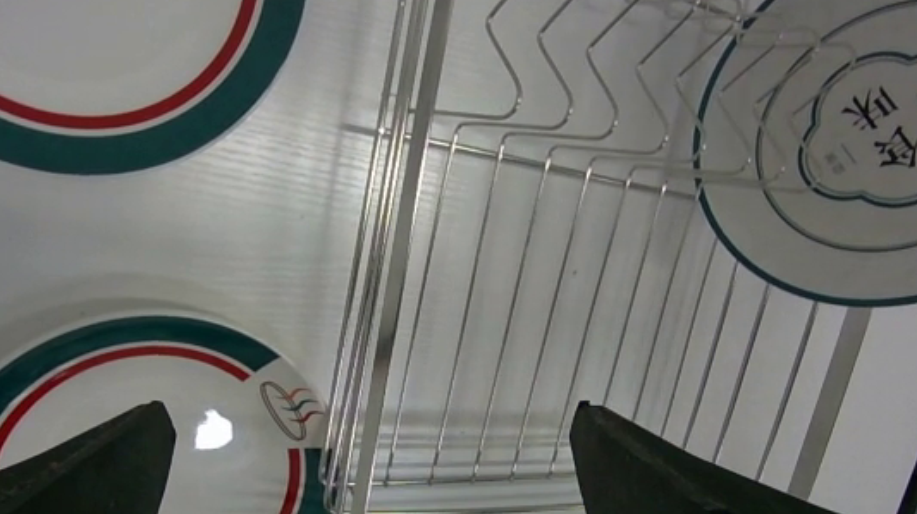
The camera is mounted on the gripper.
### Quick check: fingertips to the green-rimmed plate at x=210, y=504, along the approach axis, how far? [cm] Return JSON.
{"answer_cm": 8.5}

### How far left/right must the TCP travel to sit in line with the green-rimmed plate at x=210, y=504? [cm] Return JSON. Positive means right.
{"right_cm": -9.6}

